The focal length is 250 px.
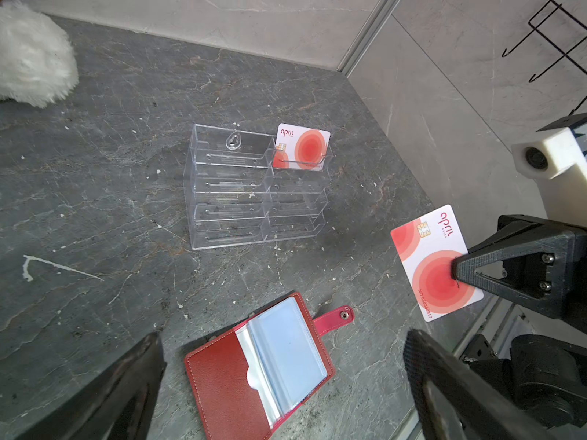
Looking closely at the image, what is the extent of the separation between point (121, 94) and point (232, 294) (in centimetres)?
32.2

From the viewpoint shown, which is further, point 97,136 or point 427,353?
point 97,136

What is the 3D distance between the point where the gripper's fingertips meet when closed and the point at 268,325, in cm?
21.6

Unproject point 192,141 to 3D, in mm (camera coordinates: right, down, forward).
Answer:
(-115, -83, 272)

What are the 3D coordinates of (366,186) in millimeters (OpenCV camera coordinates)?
(159, -70, 546)

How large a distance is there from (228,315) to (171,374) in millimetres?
74

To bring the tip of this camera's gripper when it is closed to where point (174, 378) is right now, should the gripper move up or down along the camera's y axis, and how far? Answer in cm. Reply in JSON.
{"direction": "down", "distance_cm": 9.8}

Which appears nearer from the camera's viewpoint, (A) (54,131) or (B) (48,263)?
(B) (48,263)

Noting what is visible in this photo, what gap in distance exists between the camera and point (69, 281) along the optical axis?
236mm

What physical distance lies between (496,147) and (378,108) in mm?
331

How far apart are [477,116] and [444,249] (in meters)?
0.556

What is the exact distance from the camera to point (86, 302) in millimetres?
235

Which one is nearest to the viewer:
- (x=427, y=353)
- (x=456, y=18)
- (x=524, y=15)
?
(x=427, y=353)

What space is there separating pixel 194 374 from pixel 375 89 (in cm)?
82.1

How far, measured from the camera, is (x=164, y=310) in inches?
10.39

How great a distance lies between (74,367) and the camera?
0.213 meters

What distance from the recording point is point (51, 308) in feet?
0.727

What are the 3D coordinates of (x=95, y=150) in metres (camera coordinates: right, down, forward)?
(-0.251, -0.083, 0.300)

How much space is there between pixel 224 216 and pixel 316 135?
17.1cm

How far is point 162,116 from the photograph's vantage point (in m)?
0.371

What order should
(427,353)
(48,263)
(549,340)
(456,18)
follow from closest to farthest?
1. (427,353)
2. (48,263)
3. (549,340)
4. (456,18)

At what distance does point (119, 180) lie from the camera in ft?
0.978

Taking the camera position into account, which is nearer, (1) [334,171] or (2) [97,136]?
(2) [97,136]

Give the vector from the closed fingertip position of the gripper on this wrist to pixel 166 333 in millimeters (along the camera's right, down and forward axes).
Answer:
(-128, 63, 160)

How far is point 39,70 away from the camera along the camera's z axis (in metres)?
0.201

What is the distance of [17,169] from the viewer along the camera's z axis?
0.827ft

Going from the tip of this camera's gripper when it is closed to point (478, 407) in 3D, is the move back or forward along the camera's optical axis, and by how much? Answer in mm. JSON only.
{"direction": "back", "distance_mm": 31}
